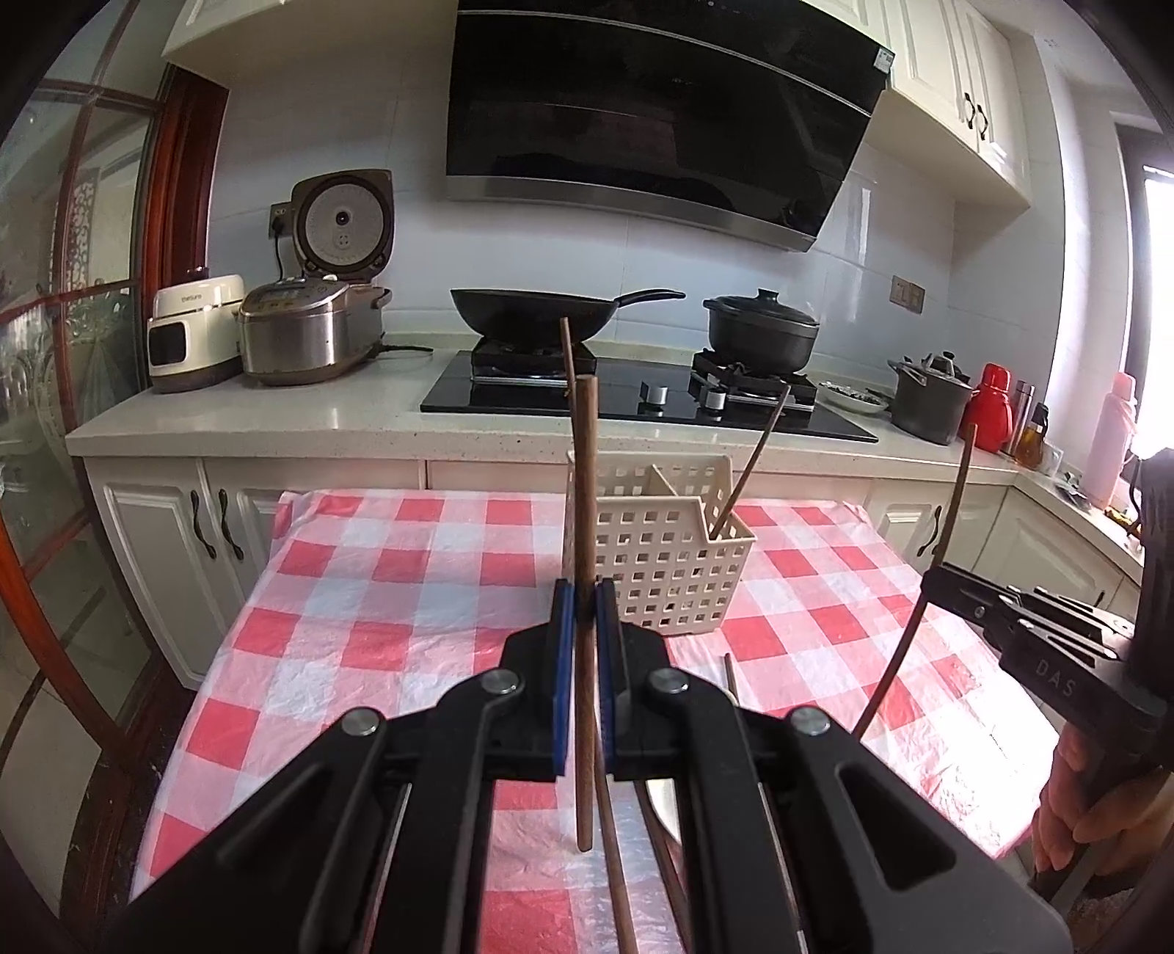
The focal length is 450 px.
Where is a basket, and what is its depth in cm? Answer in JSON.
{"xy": [674, 574], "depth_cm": 35.4}
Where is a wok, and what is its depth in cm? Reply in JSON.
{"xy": [523, 319], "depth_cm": 70.3}
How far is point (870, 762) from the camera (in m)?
0.047
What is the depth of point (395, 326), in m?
1.011
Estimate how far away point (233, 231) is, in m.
0.797
